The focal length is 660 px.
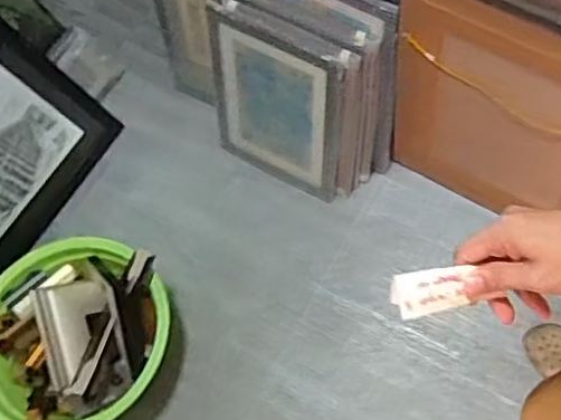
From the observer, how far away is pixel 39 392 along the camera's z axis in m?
1.44

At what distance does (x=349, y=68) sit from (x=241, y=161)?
18.79 inches

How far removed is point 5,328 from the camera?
1495mm

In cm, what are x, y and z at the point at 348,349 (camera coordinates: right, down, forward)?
(15.2, 30.0, 143.7)

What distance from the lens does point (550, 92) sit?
1080 mm

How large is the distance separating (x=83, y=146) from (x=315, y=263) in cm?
62.0

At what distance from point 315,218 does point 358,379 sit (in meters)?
0.39

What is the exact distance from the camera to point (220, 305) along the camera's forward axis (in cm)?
155.0

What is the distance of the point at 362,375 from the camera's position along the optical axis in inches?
55.20

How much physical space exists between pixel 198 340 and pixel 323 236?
1.170 ft

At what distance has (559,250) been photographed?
458 mm

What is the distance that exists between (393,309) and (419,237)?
192mm

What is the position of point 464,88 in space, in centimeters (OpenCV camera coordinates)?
(35.3, -23.3, 122.4)

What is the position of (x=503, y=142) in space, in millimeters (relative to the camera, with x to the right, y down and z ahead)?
(443, -135, 1256)

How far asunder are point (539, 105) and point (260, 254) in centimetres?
72.5

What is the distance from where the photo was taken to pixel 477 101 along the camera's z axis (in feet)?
4.01

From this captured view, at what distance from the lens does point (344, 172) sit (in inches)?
60.78

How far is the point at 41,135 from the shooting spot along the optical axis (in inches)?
64.33

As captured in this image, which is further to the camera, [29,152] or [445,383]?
[29,152]
